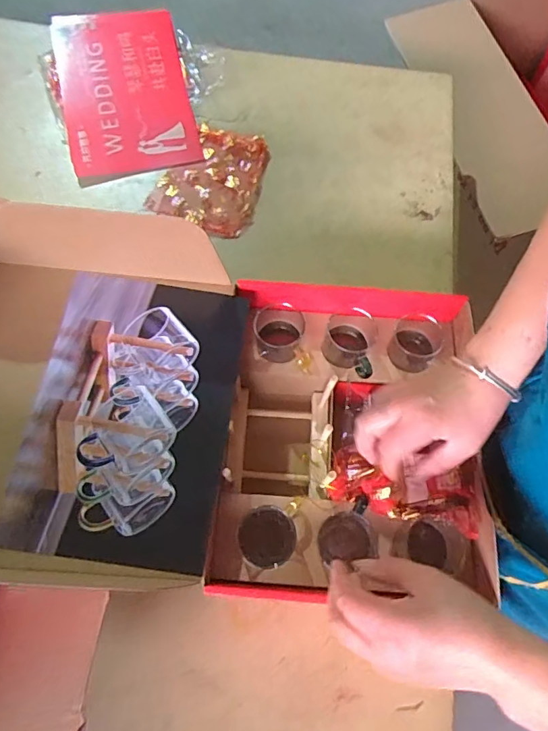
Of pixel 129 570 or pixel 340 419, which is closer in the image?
pixel 129 570

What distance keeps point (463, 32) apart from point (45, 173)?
38.65 inches

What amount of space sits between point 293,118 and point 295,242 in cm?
27.1

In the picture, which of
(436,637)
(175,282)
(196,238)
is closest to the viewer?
(436,637)

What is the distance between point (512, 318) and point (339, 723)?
44.6 centimetres

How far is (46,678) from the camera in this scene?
433mm

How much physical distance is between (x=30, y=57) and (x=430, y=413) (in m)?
0.898

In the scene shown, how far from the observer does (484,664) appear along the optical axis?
326 millimetres

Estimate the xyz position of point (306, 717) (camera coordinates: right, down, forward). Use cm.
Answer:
(3.4, 36.8, 50.7)

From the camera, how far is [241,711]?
1.652ft

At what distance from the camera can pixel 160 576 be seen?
44.8cm

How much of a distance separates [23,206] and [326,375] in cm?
36.6

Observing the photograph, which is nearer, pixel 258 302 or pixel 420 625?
pixel 420 625

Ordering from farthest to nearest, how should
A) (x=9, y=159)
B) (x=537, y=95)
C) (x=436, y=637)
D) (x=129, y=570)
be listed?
(x=537, y=95)
(x=9, y=159)
(x=129, y=570)
(x=436, y=637)

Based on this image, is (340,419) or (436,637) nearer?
(436,637)

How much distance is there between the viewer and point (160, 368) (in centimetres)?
52.4

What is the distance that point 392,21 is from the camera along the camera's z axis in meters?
1.101

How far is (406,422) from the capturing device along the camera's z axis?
42.4cm

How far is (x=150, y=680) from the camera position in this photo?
51.1 cm

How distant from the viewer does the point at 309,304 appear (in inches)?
23.56

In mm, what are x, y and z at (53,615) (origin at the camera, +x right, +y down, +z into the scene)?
(-204, 232, 448)

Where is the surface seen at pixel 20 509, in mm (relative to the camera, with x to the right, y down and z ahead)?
(-240, 137, 458)

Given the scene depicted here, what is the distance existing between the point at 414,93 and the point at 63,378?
769 mm
